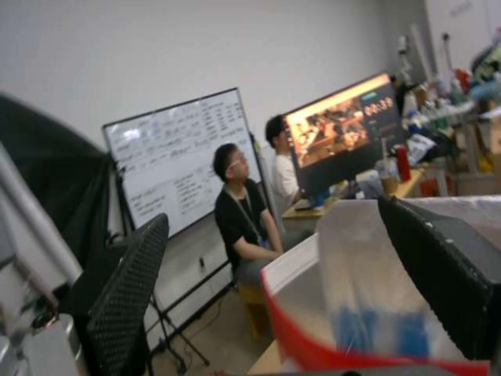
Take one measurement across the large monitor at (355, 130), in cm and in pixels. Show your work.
Physical size ≈ 59.5 cm
Edges: (292, 156), (398, 113)
Size in pixels = √((398 − 292)² + (156 − 113)²) = 114 px
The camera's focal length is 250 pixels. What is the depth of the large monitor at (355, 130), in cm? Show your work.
Depth = focal length × physical size ÷ size in pixels = 250 × 59.5 ÷ 114 = 130.5 cm
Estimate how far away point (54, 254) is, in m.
0.819
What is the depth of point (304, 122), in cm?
138.8
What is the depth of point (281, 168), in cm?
216.6
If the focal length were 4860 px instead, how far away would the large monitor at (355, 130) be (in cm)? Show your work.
Depth = focal length × physical size ÷ size in pixels = 4860 × 59.5 ÷ 114 = 2536.6 cm
